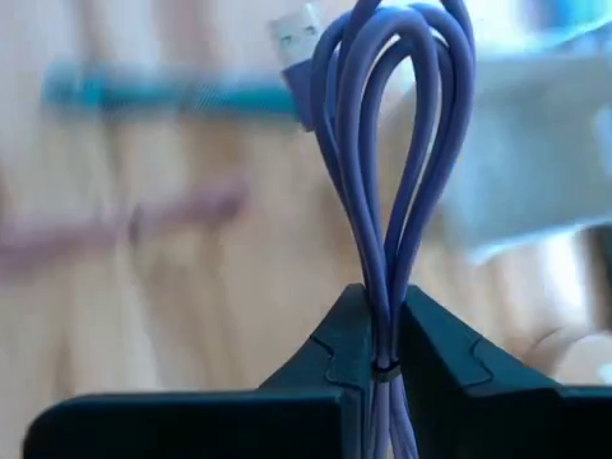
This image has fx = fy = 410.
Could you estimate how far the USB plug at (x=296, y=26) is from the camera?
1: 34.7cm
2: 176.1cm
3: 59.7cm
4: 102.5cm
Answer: 1
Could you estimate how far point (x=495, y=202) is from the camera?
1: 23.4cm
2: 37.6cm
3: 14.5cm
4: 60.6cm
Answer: 2
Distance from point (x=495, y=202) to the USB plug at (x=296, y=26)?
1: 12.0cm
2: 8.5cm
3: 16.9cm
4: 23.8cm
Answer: 4
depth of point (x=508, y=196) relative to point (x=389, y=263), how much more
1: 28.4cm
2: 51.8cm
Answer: 1
